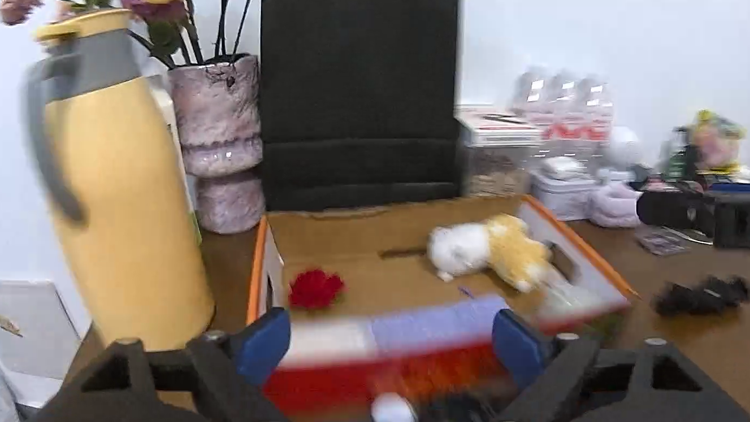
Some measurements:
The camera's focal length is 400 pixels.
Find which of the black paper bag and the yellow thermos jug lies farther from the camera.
the black paper bag

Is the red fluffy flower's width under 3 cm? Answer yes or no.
no

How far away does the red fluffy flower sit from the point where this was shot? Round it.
39 cm

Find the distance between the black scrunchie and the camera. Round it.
35 cm

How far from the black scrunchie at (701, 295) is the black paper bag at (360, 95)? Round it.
48 cm

